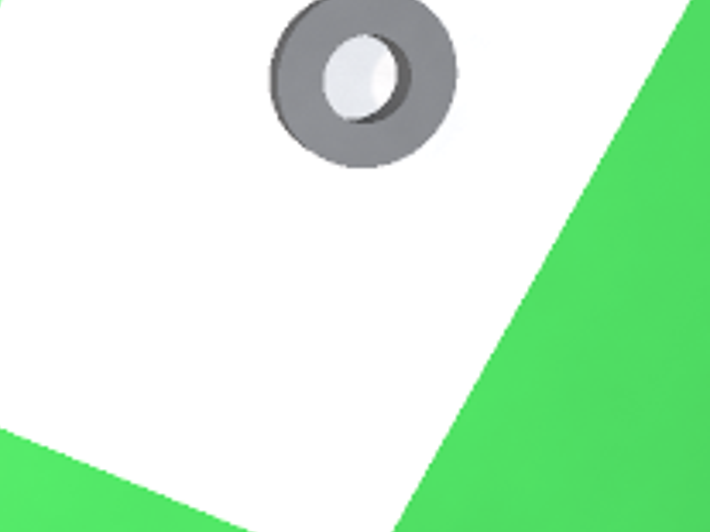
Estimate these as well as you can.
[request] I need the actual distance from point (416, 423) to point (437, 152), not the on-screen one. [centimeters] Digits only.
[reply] 11.2
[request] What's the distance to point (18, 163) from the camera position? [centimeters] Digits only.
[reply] 38.4
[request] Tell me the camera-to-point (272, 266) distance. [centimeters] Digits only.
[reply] 41.8
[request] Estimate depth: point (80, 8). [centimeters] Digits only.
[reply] 37.7
